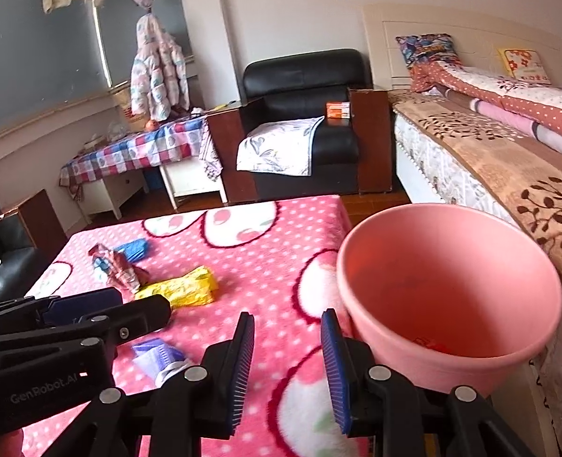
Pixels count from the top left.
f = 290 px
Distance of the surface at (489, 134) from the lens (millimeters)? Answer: 604 millimeters
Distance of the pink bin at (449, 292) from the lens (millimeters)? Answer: 336 millimeters
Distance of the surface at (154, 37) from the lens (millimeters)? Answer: 1480 millimeters
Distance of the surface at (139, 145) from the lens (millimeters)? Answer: 1546 millimeters
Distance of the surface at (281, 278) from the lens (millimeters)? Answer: 303 millimeters
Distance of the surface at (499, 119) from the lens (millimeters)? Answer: 713 millimeters
